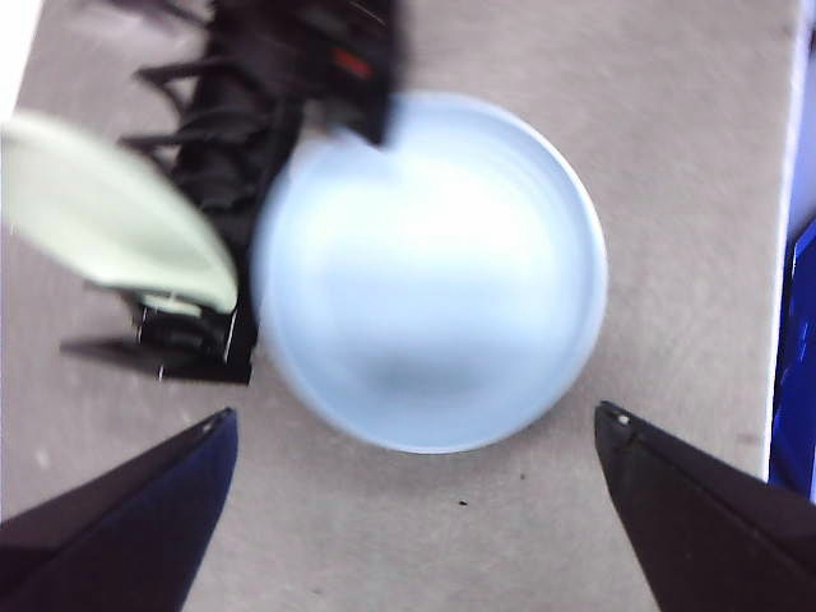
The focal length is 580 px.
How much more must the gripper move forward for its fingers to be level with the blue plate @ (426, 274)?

The gripper's remaining advance to be level with the blue plate @ (426, 274) is 9.9 in.

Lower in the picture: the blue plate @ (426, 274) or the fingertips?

The fingertips are lower in the picture.

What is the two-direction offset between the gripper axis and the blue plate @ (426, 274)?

To line the gripper up with the blue plate @ (426, 274) in its own frame, it should move 0.2 in right and 1.7 in down.

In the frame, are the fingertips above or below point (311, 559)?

In the frame, the fingertips are above point (311, 559).

